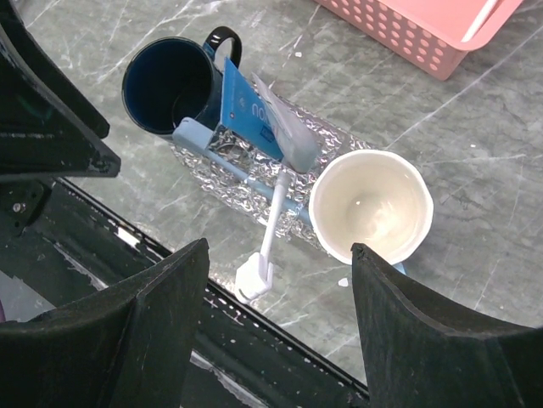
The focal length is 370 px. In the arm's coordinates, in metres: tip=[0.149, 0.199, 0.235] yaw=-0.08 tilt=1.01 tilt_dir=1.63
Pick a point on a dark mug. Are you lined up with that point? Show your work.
Dark mug: pixel (173, 76)
Going straight down, the gripper lands at: (319, 248)
Offset right in the image ≈ -0.159 m
Offset up in the image ≈ 0.174 m
Image right, in the arm's axes = (cos(yaw), sin(yaw)) = (cos(-0.08), sin(-0.08)) = (0.997, -0.080)
Image up, in the arm's axes = (-sin(yaw), cos(yaw)) = (0.080, 0.997)
Move = offset right × image right + offset up × image up = -0.159 × (0.997, -0.080) + 0.174 × (0.080, 0.997) = (-0.145, 0.186) m
Goal = tip + move = (0.149, 0.199) + (-0.145, 0.186) = (0.004, 0.385) m
Distance to move = √((-0.145)² + 0.186²) = 0.236 m
Lined up (within 0.02 m)? 0.236 ≥ 0.02, so no
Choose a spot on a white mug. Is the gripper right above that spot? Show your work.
White mug: pixel (371, 200)
Going straight down, the gripper lands at: (319, 248)
Offset right in the image ≈ 0.035 m
Offset up in the image ≈ 0.040 m
Image right, in the arm's axes = (cos(yaw), sin(yaw)) = (cos(-0.08), sin(-0.08)) = (0.997, -0.080)
Image up, in the arm's axes = (-sin(yaw), cos(yaw)) = (0.080, 0.997)
Move = offset right × image right + offset up × image up = 0.035 × (0.997, -0.080) + 0.040 × (0.080, 0.997) = (0.038, 0.037) m
Goal = tip + move = (0.149, 0.199) + (0.038, 0.037) = (0.187, 0.236) m
Distance to move = √(0.038² + 0.037²) = 0.053 m
Lined up (within 0.02 m)? 0.053 ≥ 0.02, so no
